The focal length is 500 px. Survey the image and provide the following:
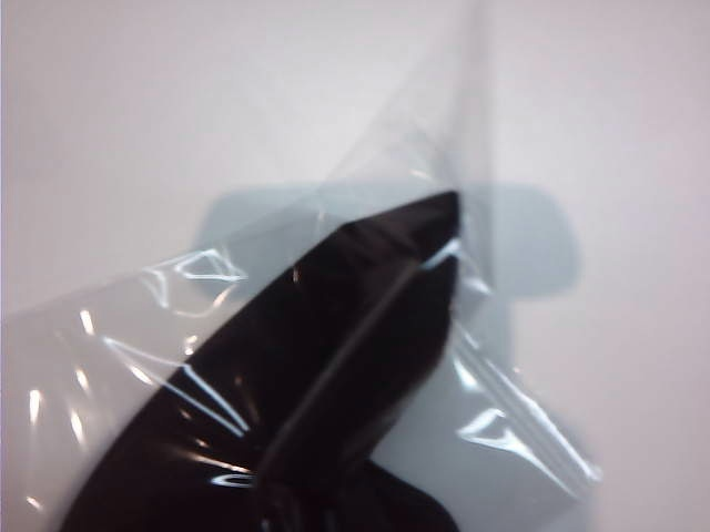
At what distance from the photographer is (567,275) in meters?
0.09

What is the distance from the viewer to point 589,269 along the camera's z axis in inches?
3.56

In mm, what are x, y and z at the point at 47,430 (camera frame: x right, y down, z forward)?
(-62, 33, 100)

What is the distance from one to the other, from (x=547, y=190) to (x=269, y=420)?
68 millimetres

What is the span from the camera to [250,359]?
0.10 m

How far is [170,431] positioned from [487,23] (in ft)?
0.33

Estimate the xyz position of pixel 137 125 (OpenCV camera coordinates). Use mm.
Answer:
(-42, -26, 96)

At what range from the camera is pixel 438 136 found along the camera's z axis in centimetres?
9.4

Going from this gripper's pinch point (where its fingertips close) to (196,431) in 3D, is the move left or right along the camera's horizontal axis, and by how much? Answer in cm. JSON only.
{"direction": "left", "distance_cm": 2.3}

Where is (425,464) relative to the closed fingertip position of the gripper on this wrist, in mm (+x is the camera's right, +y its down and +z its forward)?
(21, 2, 3)

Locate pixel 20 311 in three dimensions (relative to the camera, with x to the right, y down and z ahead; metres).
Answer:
(-0.063, 0.009, 0.093)

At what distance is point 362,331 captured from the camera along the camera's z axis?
99 millimetres

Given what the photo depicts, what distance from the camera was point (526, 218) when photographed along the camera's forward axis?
0.09 m

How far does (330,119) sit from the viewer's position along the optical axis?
9.4 cm

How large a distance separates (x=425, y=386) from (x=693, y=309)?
50 mm

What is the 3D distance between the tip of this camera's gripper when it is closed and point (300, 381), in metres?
0.01

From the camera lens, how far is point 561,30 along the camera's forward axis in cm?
9.5

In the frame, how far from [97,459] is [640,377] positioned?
103mm

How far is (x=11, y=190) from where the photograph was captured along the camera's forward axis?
9.5 cm

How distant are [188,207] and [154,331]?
27mm

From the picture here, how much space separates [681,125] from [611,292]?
0.03 metres
